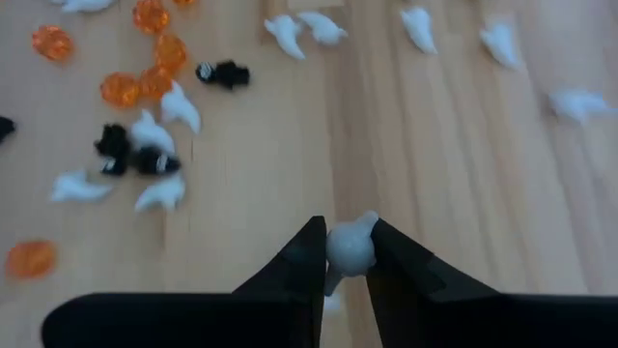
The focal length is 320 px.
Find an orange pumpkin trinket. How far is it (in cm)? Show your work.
Location: (52, 43)
Endpoints: (41, 53), (64, 31)
Size in pixels = √((64 - 41)² + (53 - 31)²) = 32 px
Real size ≈ 2.2 cm
Distance = focal length · real size / size in pixels = 320 · 2.2 / 32 = 22.0 cm
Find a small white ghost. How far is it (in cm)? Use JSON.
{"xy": [284, 28], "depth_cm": 21.6}
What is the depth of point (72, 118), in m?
0.217
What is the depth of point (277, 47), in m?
0.224
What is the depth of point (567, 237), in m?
0.196
